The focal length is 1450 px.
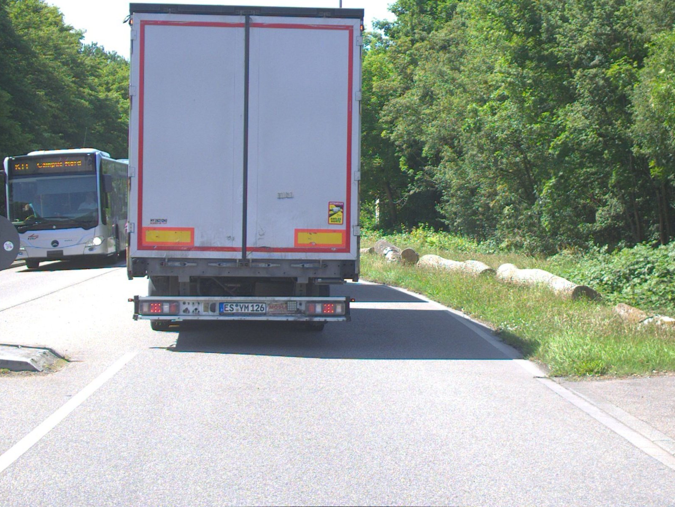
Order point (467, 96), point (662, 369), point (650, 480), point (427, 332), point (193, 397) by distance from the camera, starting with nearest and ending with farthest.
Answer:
point (650, 480) → point (193, 397) → point (662, 369) → point (427, 332) → point (467, 96)

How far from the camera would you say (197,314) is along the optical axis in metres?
15.7

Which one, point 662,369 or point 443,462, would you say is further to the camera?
point 662,369

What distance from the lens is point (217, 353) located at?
1565cm

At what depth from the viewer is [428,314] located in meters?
22.0

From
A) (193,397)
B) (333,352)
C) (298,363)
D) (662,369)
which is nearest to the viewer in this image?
(193,397)

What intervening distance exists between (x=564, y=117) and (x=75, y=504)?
3324 cm

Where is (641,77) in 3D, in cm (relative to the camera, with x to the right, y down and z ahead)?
(721, -413, 3426)

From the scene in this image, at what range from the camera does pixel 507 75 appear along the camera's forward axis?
3806 centimetres

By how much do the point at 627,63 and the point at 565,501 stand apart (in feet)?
90.0

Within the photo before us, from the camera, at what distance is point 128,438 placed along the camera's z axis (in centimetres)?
1006

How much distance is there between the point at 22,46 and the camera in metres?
73.2

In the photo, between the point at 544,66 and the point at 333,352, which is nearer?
the point at 333,352

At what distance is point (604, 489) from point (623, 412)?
3.21m

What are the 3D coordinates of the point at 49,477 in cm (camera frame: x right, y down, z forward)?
(-169, 130, 847)

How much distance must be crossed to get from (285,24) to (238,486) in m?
8.00

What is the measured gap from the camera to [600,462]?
9.25 meters

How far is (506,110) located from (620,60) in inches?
187

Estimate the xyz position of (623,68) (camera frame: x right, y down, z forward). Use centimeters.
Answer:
(684, -439, 3456)

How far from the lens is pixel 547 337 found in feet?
54.2

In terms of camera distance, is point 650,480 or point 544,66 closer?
point 650,480

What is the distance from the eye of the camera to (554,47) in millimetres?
39247

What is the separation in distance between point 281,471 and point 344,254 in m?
6.89
